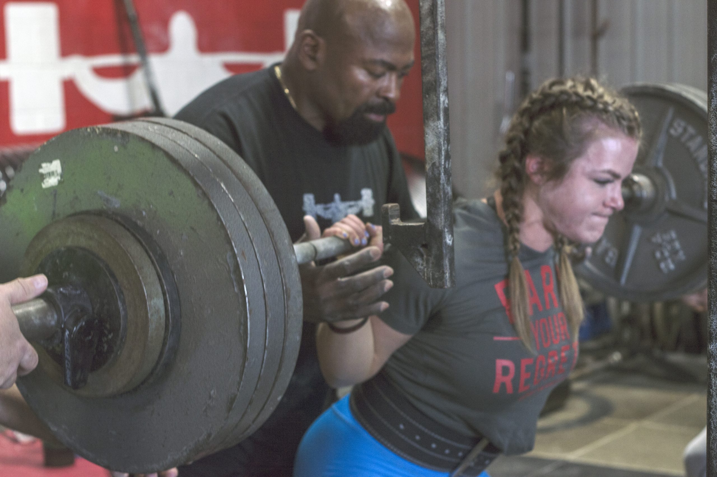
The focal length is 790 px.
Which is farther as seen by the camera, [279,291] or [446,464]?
[446,464]

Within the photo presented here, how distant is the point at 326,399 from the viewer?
1.86 m

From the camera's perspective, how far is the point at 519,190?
1.64m

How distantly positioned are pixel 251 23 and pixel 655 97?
8.92 ft

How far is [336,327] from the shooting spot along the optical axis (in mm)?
1354

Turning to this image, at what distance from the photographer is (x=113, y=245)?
937mm

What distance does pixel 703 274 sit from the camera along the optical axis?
199 centimetres

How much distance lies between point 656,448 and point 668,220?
215 cm

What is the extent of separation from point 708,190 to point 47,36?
329 centimetres

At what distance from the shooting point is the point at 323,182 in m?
1.81

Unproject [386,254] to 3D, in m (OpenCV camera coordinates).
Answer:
(0.05, 0.03, 1.45)

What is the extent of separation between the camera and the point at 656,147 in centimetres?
213

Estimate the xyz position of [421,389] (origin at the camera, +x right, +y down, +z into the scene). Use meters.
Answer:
(0.12, 0.29, 1.51)

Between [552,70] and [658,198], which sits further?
[552,70]

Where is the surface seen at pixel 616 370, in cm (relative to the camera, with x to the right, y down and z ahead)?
(171, 87, 524)

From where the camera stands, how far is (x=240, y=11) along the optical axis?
14.0 feet

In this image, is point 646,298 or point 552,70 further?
point 552,70

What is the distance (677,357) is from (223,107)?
14.7 ft

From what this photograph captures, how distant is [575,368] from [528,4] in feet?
8.58

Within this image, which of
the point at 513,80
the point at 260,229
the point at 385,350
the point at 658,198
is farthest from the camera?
the point at 513,80

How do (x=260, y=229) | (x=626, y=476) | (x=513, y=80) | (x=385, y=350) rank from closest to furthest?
(x=260, y=229), (x=385, y=350), (x=626, y=476), (x=513, y=80)

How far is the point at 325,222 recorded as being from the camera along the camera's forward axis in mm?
1806

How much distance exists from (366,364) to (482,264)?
309 mm
